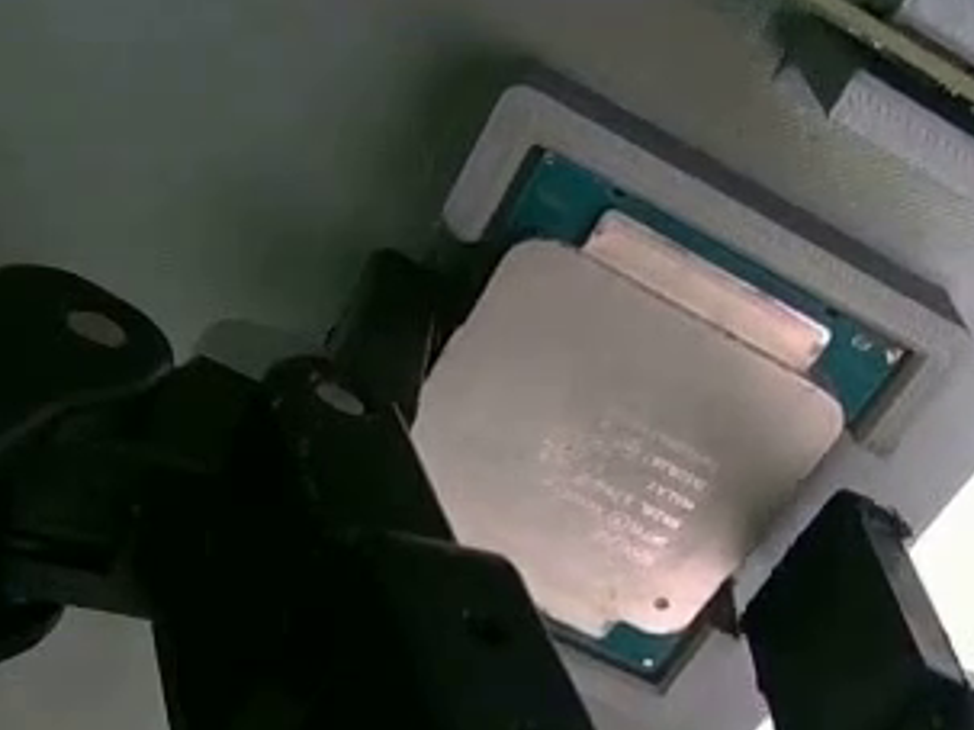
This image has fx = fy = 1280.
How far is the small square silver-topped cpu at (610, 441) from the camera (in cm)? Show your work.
Physical size ~ 4.3 cm
Endpoints: (463, 326), (751, 552)
Size in pixels = sqrt((751 - 463)**2 + (552 - 326)**2) = 366 px
Distance = focal length * physical size / size in pixels = 1280 * 4.3 / 366 = 15.0 cm
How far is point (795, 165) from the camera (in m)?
0.140
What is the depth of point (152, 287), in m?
0.152
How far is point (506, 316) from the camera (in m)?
0.136
